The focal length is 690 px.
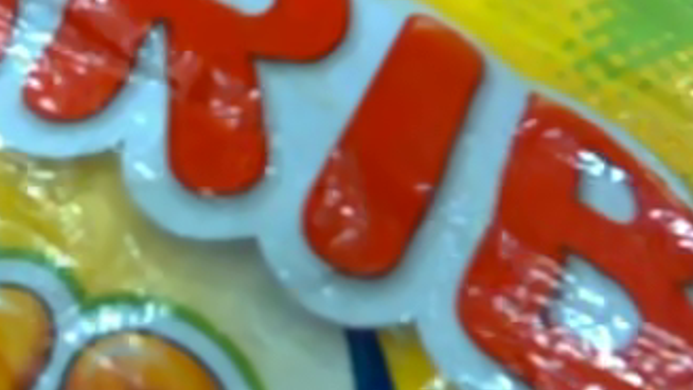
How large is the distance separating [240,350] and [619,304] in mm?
30

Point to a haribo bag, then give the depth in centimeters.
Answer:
(295, 229), 5.4 centimeters

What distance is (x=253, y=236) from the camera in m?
0.053

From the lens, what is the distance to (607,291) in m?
0.058

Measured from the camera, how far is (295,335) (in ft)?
0.173

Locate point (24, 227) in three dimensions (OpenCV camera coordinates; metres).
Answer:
(-0.026, 0.003, 0.052)

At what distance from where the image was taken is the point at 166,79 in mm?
54

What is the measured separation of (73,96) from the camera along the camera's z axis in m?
0.053

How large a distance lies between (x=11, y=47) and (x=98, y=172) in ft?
0.044

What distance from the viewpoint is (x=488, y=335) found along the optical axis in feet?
0.178

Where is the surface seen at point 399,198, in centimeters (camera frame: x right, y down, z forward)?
(0.4, 0.0, 5.6)

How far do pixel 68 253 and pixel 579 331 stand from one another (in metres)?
0.040

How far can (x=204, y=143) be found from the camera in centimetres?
5.3

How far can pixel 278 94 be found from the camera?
0.056m
